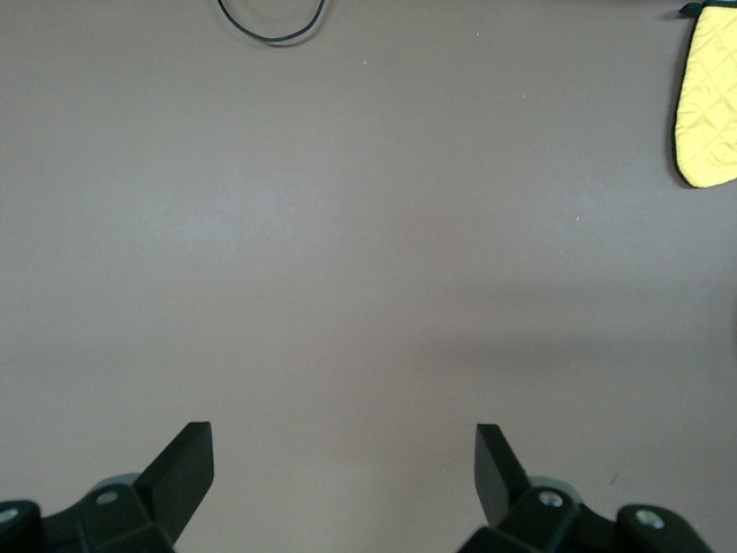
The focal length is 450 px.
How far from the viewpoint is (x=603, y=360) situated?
2.062ft

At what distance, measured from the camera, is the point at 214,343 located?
0.64 meters

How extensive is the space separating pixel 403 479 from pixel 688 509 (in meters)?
0.41

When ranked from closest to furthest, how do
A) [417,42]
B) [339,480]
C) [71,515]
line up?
1. [71,515]
2. [417,42]
3. [339,480]

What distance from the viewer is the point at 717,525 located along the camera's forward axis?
644mm

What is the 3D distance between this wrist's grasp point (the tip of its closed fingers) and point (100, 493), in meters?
0.08

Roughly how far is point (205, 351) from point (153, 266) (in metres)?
0.14

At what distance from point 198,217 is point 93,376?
0.915 feet

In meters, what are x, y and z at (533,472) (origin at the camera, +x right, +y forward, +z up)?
(0.234, 0.643, -0.277)

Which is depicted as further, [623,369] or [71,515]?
[623,369]

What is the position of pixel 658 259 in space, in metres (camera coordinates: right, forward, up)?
(0.398, 0.616, 0.030)

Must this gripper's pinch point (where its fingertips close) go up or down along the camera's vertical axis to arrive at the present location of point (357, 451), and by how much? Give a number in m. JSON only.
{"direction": "down", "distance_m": 0.183}

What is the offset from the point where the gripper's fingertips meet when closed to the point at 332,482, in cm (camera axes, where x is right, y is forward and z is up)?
(-4.8, 48.4, -23.0)

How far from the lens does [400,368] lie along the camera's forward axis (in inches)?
24.91

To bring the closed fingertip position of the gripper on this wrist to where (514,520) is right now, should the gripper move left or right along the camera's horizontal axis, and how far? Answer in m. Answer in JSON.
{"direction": "right", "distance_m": 0.042}

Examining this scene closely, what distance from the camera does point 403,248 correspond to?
0.62 metres

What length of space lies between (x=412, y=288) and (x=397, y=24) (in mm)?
358

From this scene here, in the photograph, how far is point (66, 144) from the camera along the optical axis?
2.024 ft

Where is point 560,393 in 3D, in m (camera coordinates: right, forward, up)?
(0.268, 0.633, -0.159)

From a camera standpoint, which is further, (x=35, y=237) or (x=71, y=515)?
(x=35, y=237)

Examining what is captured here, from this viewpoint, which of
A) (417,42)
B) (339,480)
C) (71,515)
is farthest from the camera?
(339,480)

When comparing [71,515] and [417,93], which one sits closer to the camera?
[71,515]

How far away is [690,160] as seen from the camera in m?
0.59

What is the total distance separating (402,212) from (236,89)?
0.28m

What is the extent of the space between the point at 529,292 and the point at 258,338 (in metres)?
0.39

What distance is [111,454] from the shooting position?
0.65 metres

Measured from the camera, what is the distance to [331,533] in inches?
25.74
